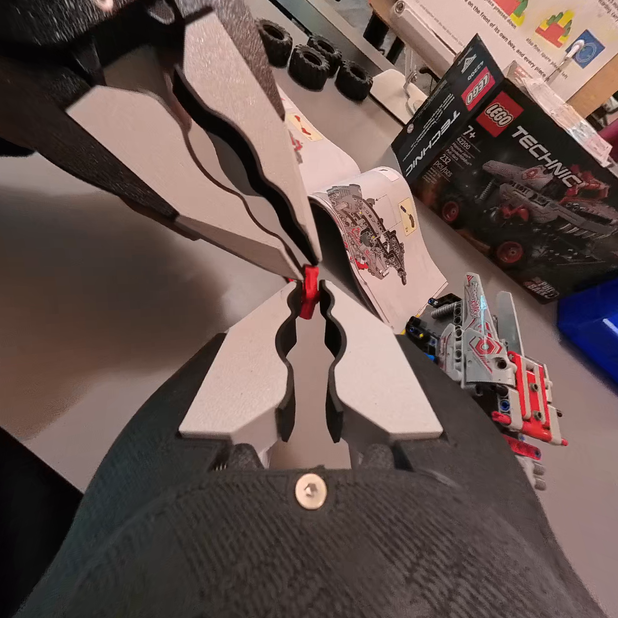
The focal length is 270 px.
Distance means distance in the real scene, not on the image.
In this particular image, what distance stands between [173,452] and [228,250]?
3.30 inches

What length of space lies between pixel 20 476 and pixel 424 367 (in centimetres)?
19.4

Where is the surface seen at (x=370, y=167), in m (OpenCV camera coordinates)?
(0.083, -0.190, 0.354)

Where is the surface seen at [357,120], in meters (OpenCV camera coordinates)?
(0.072, -0.281, 0.392)

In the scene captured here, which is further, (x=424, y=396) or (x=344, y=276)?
(x=344, y=276)

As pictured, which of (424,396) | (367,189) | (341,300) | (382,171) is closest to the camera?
(424,396)

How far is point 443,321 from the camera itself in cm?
23.0

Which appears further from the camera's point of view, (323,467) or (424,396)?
(323,467)

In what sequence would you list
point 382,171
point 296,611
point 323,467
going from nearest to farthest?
point 296,611 < point 323,467 < point 382,171

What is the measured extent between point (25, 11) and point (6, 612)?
0.710 ft

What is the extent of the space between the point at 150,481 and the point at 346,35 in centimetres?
72.4

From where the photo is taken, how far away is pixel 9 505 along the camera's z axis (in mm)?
126

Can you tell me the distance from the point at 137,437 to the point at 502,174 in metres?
0.40

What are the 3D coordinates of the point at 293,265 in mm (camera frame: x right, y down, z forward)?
(-8, -22, 131)

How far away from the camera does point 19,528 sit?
0.409 feet

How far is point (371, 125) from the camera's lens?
1.320 ft

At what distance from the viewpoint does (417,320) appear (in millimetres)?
258

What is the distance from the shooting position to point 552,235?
318 mm

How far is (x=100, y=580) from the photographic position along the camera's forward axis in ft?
0.13

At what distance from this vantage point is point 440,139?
0.32m

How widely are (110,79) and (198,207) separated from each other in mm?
54

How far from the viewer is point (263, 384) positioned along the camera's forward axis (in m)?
0.08

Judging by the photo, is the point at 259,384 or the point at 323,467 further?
the point at 323,467
